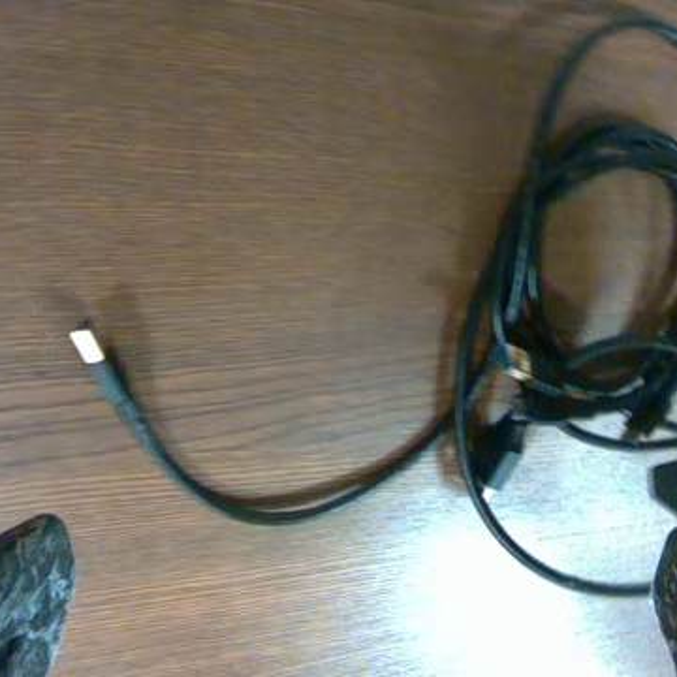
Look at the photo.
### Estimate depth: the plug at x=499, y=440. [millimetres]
~282 millimetres

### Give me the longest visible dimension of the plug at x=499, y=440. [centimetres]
~3.6 centimetres

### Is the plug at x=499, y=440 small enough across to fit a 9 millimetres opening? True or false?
false

